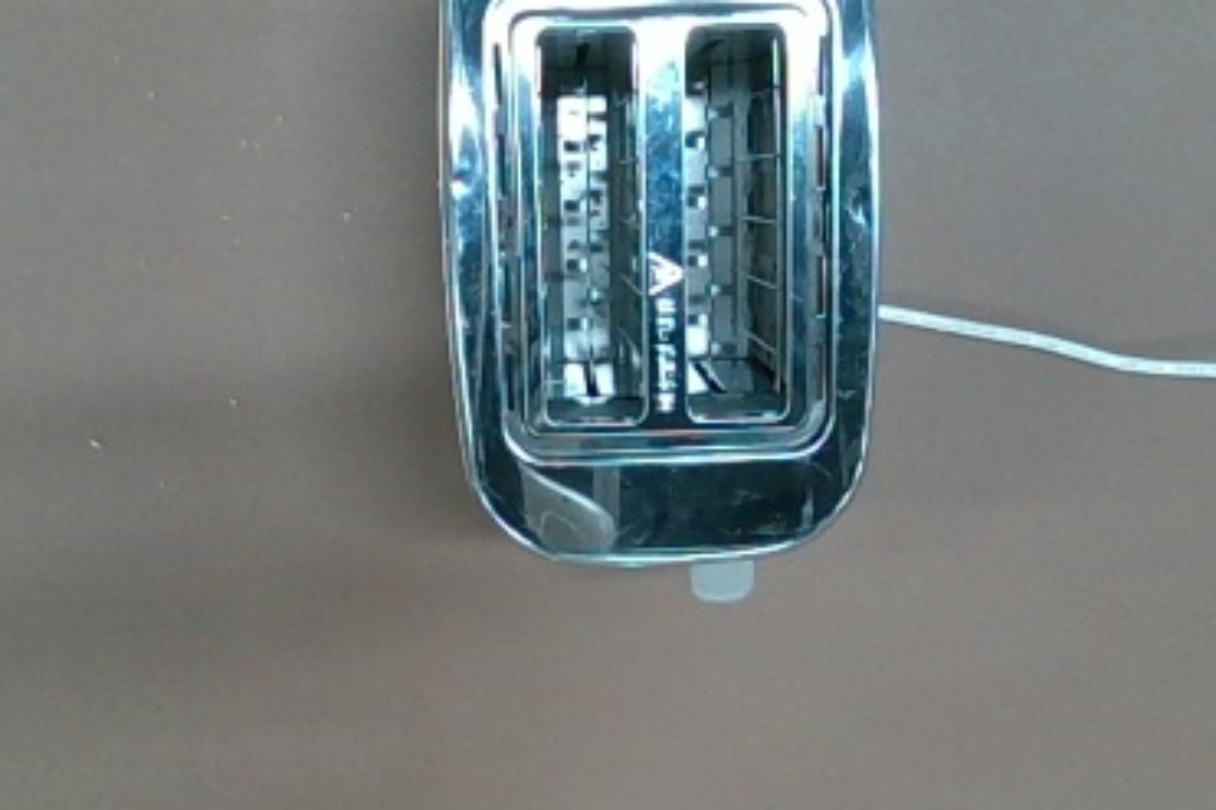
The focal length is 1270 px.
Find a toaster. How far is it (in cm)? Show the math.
Pixel: (657, 204)
Opposite edges: (444, 211), (876, 211)
Apparent span = 876 - 444 = 432 px
Real span ≈ 15.4 cm
Distance = focal length * real span / apparent span = 1270 * 15.4 / 432 = 45.3 cm
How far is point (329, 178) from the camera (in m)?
0.62
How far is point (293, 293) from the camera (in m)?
0.63
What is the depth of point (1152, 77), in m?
0.62
